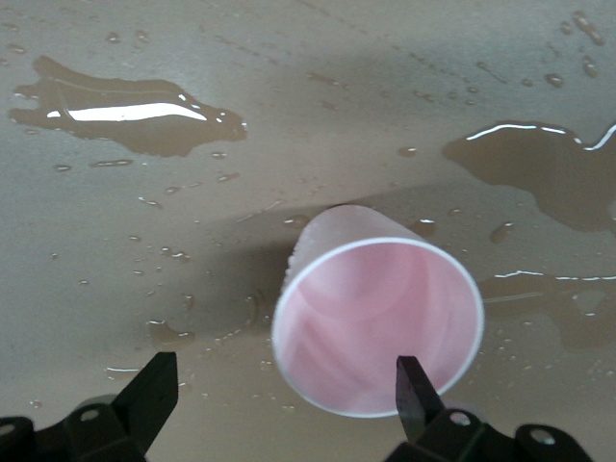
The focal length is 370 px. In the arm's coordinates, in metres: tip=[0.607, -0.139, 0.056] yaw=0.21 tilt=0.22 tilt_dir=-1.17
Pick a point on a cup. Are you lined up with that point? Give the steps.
Cup: pixel (372, 295)
Going straight down, the gripper lands at: (289, 306)
Offset right in the image ≈ 0.048 m
Offset up in the image ≈ 0.012 m
Image right, in the arm's axes = (cos(yaw), sin(yaw)) = (cos(0.21), sin(0.21)) = (0.978, 0.208)
Image up, in the arm's axes = (-sin(yaw), cos(yaw)) = (-0.208, 0.978)
Move = offset right × image right + offset up × image up = 0.048 × (0.978, 0.208) + 0.012 × (-0.208, 0.978) = (0.044, 0.022) m
New position = tip + move = (0.607, -0.139) + (0.044, 0.022) = (0.651, -0.117) m
Length of the move = √(0.044² + 0.022²) = 0.049 m
Lined up (within 0.02 m)? 0.049 ≥ 0.02, so no
